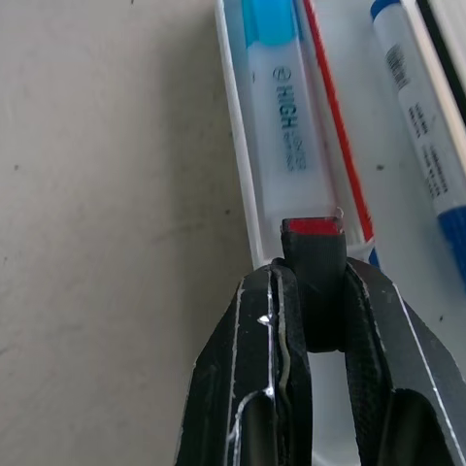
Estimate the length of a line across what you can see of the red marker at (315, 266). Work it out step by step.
Real span ≈ 3.1 cm
Edges: (310, 218), (325, 350)
Span in the image = √((325 - 310)² + (350 - 218)²) = 133 px
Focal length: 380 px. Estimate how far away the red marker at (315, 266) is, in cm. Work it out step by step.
Distance from the camera = focal length × real span / span in the image = 380 × 3.1 / 133 = 8.9 cm
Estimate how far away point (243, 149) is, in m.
0.144
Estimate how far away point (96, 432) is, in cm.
12.1
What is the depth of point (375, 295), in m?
0.075
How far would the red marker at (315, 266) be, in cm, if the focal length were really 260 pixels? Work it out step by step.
Distance from the camera = focal length × real span / span in the image = 260 × 3.1 / 133 = 6.1 cm
